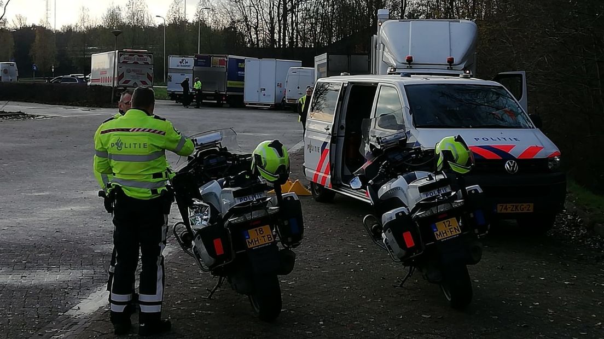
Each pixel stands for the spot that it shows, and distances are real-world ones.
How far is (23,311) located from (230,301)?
5.56ft

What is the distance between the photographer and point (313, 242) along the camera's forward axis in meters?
8.94

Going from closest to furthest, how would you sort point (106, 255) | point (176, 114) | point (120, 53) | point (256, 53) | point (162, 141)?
point (162, 141) < point (106, 255) < point (176, 114) < point (120, 53) < point (256, 53)

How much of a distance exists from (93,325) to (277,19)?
203 feet

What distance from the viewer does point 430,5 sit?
3553 cm

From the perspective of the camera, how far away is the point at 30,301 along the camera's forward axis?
6.45m

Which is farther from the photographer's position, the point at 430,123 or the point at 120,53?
the point at 120,53

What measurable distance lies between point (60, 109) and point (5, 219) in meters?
29.9

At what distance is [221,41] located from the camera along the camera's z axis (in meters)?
72.3

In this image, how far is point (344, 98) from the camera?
35.8 ft

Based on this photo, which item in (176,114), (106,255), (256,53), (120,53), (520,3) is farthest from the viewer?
(256,53)

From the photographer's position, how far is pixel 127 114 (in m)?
5.66

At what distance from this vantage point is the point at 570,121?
14.6 metres

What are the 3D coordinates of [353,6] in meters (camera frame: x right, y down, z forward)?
(3.73, -11.90, 55.00)

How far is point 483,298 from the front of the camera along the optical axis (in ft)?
21.5

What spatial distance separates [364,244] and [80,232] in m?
3.52

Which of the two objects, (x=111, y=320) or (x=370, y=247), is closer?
(x=111, y=320)

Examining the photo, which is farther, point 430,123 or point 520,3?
point 520,3

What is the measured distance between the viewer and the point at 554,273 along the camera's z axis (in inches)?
296

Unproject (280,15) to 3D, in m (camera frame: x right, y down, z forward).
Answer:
(-1.87, -13.30, 65.19)

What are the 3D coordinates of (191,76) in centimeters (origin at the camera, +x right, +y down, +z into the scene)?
(-725, -607, 4941)

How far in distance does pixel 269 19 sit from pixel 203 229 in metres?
62.7

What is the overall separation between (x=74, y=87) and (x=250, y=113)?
12.1 m
